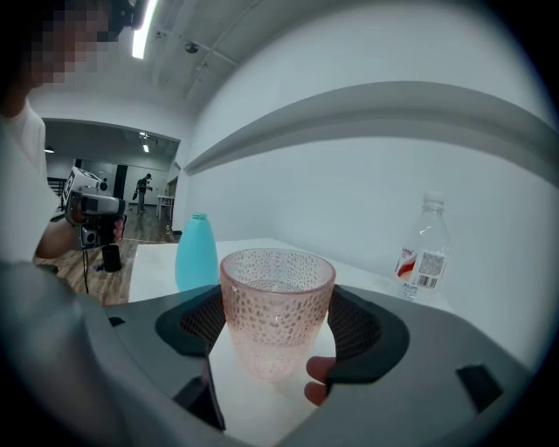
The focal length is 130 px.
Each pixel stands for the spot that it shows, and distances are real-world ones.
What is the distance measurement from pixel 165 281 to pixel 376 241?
65.9 centimetres

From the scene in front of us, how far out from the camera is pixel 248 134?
95.2cm

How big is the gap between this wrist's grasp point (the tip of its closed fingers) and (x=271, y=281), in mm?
5

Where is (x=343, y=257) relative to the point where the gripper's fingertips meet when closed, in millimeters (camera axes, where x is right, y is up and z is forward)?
(298, -109, 422)

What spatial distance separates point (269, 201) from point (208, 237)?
663 millimetres

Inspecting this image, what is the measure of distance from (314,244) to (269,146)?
2.424ft

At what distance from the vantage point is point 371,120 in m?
0.438

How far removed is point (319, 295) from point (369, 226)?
53.5 cm

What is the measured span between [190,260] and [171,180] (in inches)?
218.58

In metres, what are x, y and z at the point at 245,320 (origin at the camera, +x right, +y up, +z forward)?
(-0.017, -0.055, 0.062)

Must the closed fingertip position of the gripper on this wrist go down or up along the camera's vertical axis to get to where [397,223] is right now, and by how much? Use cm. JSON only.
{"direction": "up", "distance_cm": 4.2}

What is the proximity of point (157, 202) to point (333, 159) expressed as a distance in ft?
18.534

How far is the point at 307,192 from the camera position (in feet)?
2.177

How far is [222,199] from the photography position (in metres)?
1.321

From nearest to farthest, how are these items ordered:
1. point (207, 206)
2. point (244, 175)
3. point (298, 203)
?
1. point (298, 203)
2. point (244, 175)
3. point (207, 206)

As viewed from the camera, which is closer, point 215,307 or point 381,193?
point 215,307

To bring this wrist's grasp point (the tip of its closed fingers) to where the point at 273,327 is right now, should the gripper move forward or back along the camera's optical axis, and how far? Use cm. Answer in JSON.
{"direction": "back", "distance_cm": 4.9}

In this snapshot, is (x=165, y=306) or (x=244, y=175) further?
(x=244, y=175)

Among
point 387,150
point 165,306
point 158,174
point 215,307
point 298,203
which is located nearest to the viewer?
point 165,306

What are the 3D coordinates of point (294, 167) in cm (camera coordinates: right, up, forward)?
(10.2, 30.9, 72.3)

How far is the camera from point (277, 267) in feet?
0.342

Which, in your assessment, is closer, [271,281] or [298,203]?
[271,281]

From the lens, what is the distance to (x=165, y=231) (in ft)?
8.894

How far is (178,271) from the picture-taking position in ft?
0.623

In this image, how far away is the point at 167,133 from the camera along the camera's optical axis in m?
2.126

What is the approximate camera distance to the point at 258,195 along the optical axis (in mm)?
921

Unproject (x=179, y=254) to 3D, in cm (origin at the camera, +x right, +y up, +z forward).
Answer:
(-16.7, -5.8, 19.3)
